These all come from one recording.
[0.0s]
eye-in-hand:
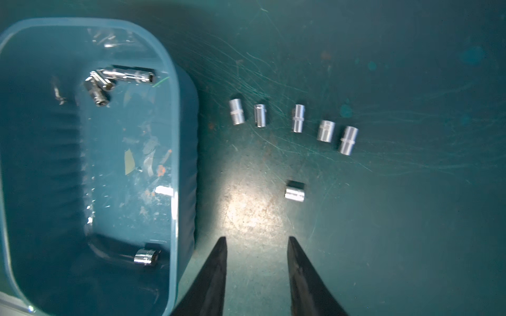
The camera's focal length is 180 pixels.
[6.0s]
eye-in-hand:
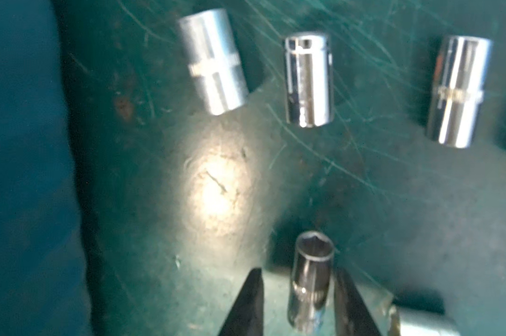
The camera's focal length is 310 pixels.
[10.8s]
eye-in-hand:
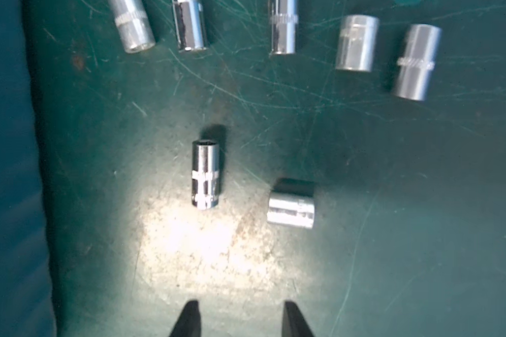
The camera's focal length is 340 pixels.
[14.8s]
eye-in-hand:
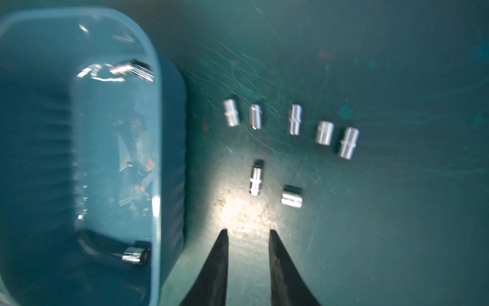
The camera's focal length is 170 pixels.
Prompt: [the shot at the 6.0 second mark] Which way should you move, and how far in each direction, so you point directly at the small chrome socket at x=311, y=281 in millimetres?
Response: 6 to the right / 9 up

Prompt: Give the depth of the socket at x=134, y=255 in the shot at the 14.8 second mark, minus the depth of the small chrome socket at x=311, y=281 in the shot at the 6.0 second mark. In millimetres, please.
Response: 106

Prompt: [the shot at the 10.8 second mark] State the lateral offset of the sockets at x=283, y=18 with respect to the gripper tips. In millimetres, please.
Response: 19 to the right

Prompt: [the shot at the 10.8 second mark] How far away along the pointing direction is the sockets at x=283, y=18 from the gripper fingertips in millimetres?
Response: 73

